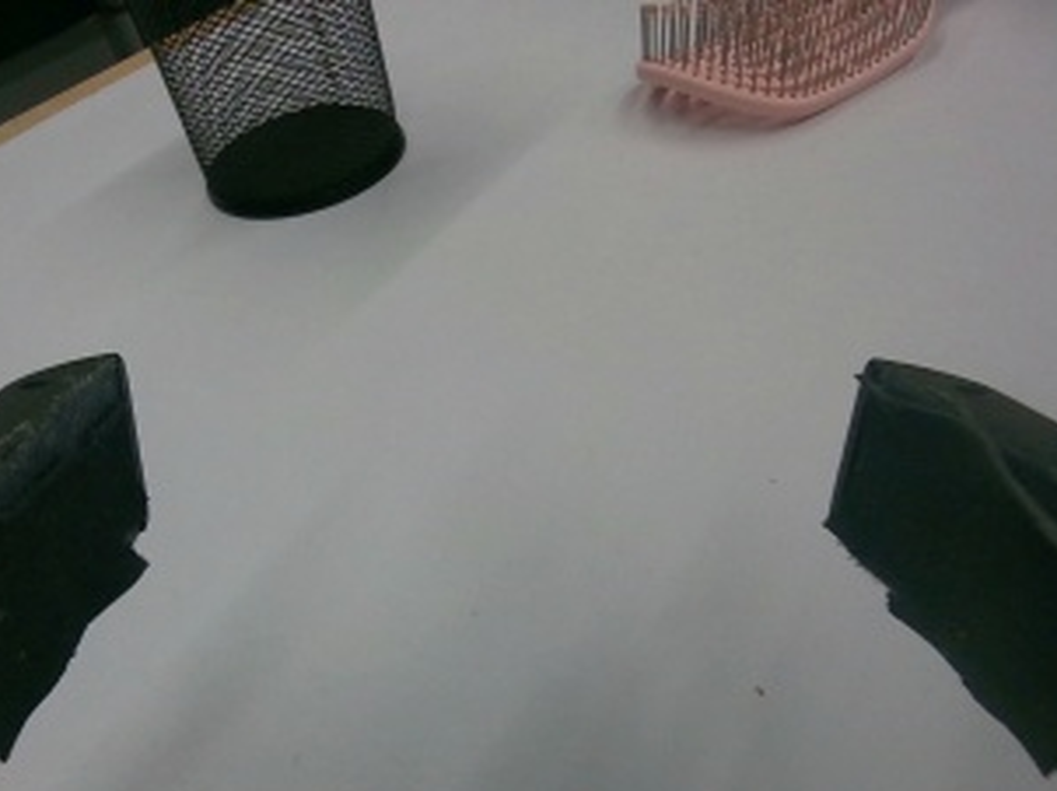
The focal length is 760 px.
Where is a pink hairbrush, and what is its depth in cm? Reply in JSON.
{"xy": [792, 54], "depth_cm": 27.0}
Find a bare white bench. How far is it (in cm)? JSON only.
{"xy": [519, 435], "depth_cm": 18.3}
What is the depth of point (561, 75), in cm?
32.9
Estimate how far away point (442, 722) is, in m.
0.136
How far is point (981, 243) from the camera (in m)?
0.204
